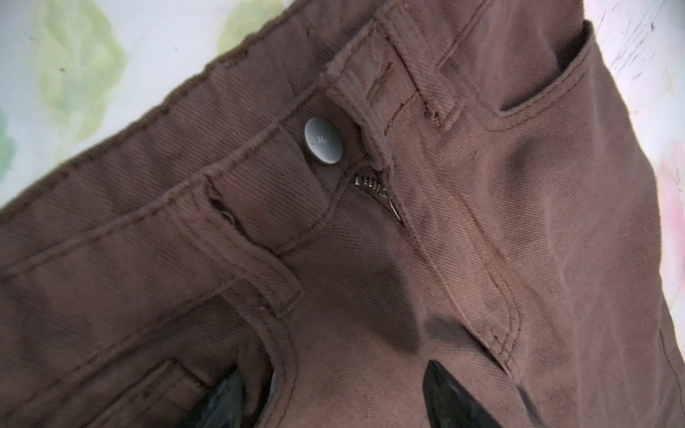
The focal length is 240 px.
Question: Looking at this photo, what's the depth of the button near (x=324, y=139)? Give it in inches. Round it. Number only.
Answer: 4

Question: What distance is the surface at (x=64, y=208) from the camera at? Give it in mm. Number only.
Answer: 71

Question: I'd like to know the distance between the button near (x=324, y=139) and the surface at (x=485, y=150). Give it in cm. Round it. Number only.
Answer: 9

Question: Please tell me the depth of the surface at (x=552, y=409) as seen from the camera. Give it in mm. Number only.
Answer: 145

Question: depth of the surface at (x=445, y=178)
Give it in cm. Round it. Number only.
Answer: 11

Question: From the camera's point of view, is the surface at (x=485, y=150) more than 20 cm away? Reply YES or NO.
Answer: NO.

